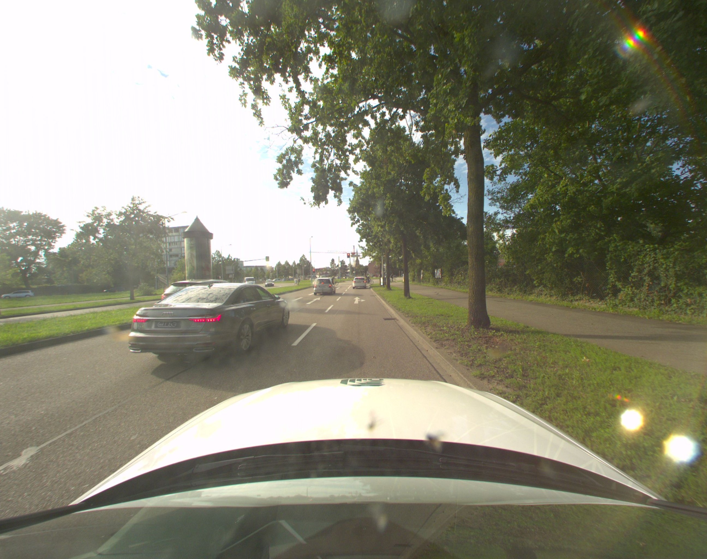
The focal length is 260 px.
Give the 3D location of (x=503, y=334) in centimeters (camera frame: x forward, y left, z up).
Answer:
(599, -328, -125)

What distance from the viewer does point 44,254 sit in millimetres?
63634

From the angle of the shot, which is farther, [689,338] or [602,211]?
[602,211]

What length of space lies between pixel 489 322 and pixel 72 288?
89191 millimetres

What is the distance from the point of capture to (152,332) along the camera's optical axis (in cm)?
424

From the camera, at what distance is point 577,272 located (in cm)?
1024

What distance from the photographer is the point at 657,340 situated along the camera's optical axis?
5.05 metres

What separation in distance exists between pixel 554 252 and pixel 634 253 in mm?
2954

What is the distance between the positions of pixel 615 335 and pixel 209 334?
798 centimetres

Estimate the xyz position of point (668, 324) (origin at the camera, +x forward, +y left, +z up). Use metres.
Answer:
(6.10, -7.14, -1.07)

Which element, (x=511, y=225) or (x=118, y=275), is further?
(x=118, y=275)

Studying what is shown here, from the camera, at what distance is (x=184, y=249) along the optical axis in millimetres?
16065

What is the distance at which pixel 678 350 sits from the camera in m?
4.48

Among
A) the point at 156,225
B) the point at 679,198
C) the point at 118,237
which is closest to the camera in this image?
the point at 679,198

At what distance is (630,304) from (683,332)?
2.61 metres

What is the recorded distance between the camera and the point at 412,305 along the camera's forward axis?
496 inches

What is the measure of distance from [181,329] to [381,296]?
1567 centimetres

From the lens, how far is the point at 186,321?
423 cm

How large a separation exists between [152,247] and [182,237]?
17.9 metres

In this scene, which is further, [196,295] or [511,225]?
[511,225]

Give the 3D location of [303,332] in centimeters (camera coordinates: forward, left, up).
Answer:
(765, 160, -155)

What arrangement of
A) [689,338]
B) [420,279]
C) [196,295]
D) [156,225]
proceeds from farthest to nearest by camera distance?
[420,279]
[156,225]
[689,338]
[196,295]

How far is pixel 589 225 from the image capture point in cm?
960
